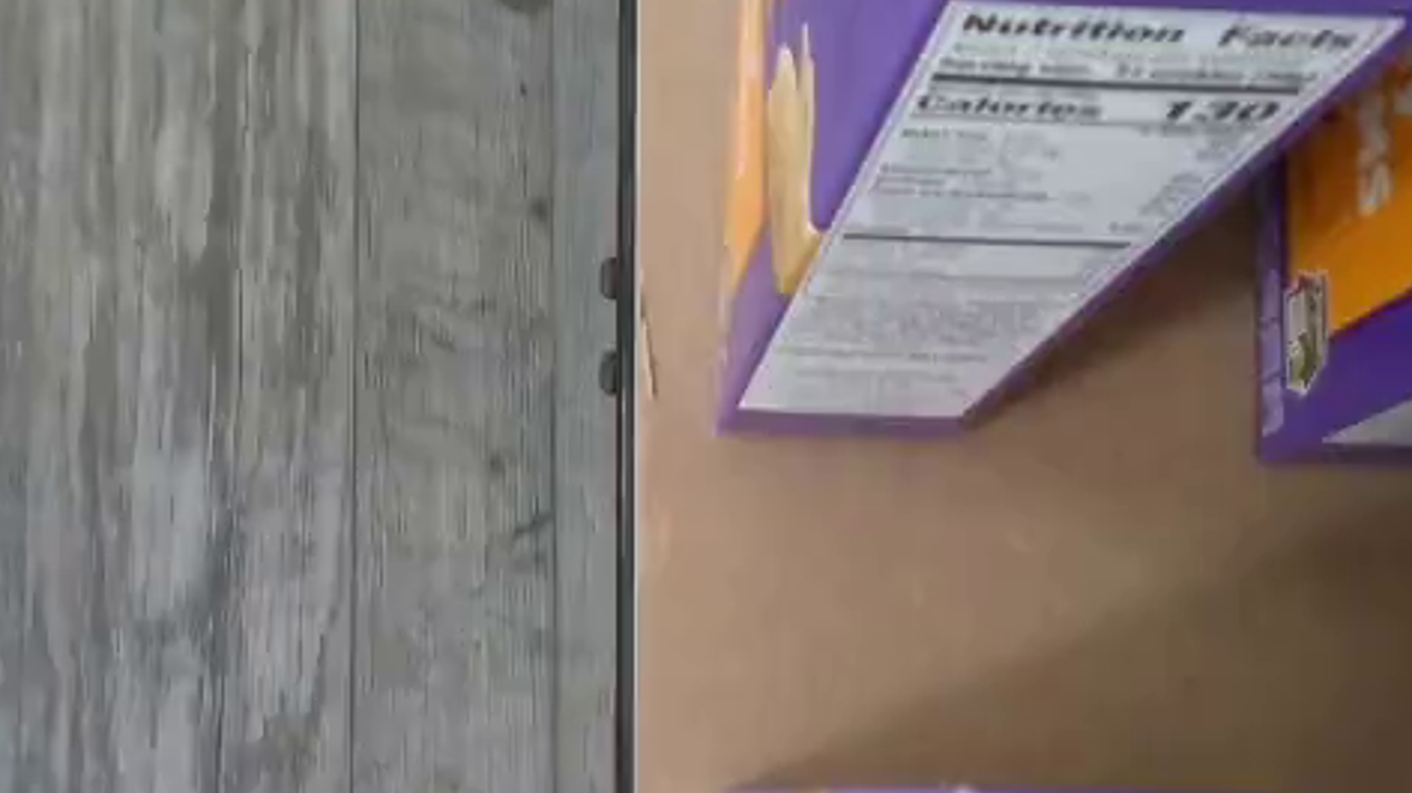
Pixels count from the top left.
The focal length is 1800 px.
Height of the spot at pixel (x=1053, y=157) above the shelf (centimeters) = 16
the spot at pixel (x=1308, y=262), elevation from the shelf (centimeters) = 3
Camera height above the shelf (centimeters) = 35
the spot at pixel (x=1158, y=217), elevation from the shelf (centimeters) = 14
